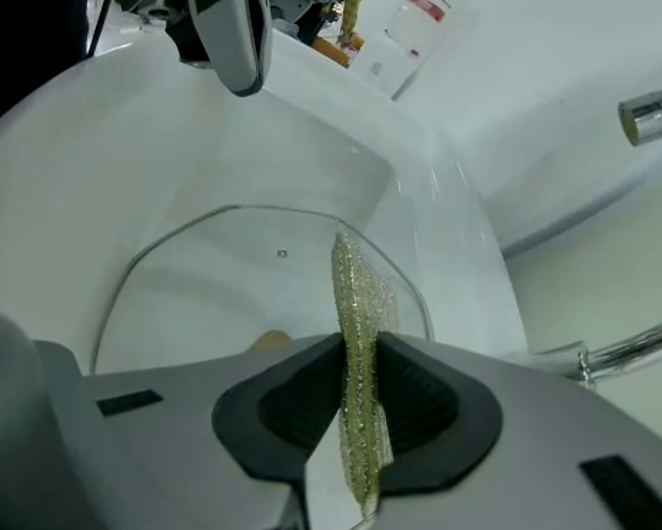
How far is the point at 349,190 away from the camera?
32.7 centimetres

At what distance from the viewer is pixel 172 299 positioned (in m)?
0.221

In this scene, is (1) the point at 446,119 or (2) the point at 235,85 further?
(1) the point at 446,119

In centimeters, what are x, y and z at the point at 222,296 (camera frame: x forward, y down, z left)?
(24.7, 3.9, 12.7)

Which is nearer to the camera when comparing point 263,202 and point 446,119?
point 263,202

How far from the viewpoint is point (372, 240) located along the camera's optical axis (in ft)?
0.941

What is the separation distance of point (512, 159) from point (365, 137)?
23.4 cm

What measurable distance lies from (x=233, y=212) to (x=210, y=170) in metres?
0.067

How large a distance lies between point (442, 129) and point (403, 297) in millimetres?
421

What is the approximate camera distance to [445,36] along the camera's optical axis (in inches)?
23.87

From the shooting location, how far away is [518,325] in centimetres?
18.7

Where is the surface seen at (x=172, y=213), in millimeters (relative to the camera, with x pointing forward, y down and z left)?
(237, -56, 198)

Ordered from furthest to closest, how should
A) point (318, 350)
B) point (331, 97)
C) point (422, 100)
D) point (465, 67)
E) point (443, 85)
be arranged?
point (422, 100) → point (443, 85) → point (465, 67) → point (331, 97) → point (318, 350)

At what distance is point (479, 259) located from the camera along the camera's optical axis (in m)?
0.238

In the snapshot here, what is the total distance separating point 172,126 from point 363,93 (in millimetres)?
338

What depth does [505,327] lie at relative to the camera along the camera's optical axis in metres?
0.191

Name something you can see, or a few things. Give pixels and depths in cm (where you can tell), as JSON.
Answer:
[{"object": "lid", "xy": [233, 280], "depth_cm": 25.8}, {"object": "white bottle", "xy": [425, 15]}, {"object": "thin yellow-green scrub cloth", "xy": [361, 352], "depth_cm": 10.6}]

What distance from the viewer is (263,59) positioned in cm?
11.7
